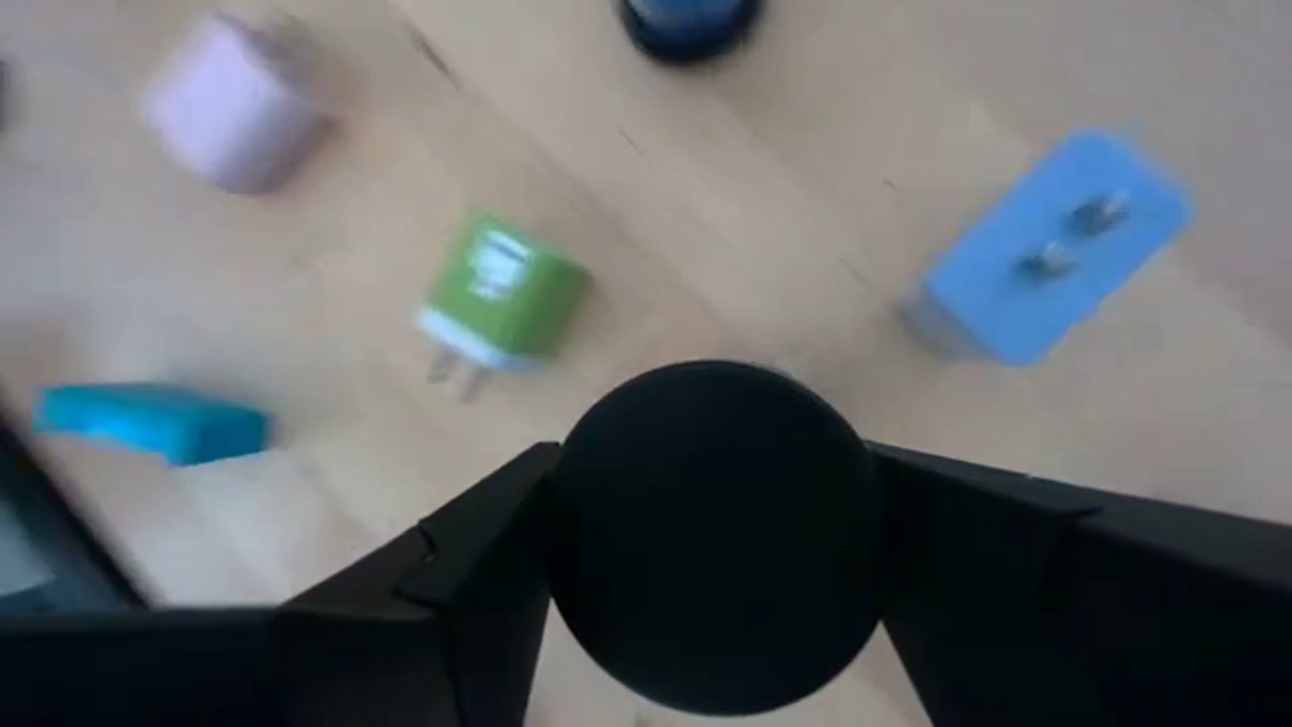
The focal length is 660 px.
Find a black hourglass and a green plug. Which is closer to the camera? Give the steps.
Black hourglass: at (711, 530), depth: about 8.0 cm
Green plug: at (497, 297), depth: about 18.6 cm
Depths: 8.0 < 18.6
Answer: black hourglass
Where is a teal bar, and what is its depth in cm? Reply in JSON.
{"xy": [150, 423], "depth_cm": 21.0}
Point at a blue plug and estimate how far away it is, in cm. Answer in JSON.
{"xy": [1050, 247], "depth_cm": 13.1}
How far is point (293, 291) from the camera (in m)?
0.24
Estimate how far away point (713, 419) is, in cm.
8.1
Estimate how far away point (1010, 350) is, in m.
0.13
